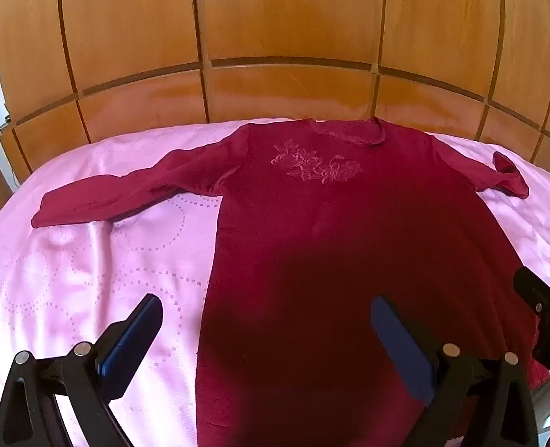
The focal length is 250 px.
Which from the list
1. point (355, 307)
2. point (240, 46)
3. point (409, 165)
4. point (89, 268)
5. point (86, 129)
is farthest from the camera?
point (86, 129)

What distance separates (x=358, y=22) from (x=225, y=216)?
481 millimetres

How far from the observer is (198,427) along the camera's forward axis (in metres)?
0.124

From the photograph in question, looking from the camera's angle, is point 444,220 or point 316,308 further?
point 444,220

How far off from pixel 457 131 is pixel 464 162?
0.261m

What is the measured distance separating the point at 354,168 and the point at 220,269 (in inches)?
8.89

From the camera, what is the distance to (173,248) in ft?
0.837

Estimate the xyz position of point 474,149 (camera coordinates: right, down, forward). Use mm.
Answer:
(473, -175, 441)

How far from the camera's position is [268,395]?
14.4 centimetres

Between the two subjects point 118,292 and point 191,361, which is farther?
point 118,292

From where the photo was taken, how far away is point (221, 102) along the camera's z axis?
0.518m

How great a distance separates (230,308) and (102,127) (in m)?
0.609

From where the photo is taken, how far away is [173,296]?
0.697 feet

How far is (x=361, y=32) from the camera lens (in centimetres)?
39.5

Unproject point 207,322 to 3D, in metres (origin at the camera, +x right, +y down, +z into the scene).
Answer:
(-0.053, 0.079, 0.186)

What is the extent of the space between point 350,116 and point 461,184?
312mm

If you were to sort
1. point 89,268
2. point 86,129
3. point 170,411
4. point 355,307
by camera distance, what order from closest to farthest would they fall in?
point 170,411 < point 355,307 < point 89,268 < point 86,129

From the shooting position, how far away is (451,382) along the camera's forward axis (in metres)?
0.049

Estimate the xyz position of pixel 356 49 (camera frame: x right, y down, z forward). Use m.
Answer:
(0.177, -0.368, 0.423)

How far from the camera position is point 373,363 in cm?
15.7

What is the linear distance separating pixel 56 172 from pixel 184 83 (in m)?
0.337

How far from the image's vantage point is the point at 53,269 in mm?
224

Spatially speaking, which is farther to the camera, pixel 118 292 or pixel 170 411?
pixel 118 292
